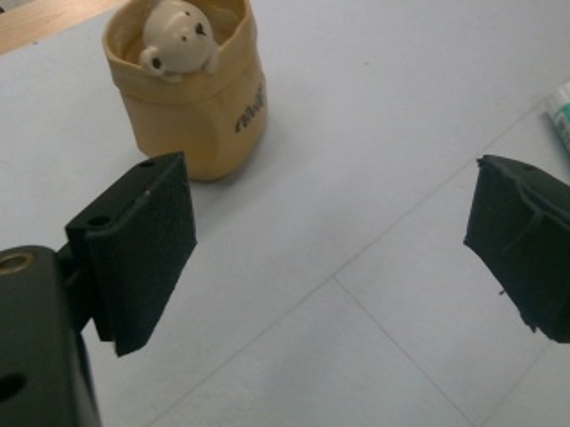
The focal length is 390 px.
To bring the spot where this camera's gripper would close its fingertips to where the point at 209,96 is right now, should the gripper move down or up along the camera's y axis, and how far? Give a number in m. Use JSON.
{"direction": "up", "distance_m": 0.051}

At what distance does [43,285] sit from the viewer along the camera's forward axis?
0.066m

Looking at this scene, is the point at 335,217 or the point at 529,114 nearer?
the point at 335,217

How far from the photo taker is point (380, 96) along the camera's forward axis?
0.854 ft

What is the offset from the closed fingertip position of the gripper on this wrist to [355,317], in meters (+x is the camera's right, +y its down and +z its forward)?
(0.024, 0.055, 0.080)

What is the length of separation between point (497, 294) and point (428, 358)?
50 millimetres

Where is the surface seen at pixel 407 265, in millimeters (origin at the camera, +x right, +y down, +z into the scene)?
(64, 27, 198)

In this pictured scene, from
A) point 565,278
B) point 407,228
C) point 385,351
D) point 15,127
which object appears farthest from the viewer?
point 15,127

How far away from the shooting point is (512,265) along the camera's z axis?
3.45 inches

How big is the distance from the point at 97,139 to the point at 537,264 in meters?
0.257

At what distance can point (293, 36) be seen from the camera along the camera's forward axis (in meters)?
0.298

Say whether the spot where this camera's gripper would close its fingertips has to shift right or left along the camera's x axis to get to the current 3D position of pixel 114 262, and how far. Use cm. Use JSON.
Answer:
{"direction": "left", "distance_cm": 4.3}

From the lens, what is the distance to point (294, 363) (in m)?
0.179

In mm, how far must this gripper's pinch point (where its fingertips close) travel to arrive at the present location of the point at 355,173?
128

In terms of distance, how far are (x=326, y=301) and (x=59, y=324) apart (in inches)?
5.78

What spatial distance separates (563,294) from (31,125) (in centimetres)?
30.6

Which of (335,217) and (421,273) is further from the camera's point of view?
(335,217)

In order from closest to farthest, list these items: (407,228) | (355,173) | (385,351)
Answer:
(385,351), (407,228), (355,173)

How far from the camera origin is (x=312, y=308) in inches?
7.52

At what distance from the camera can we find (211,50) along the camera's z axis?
0.167 m

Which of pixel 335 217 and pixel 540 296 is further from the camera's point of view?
pixel 335 217

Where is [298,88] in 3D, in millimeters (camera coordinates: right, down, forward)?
(10, -88, 270)

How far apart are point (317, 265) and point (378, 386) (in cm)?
6.4

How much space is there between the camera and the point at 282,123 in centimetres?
25.4

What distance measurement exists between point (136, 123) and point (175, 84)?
4.6 centimetres

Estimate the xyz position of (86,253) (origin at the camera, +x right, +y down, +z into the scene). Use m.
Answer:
(-0.037, 0.008, 0.075)

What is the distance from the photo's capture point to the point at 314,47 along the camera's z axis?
29.0cm
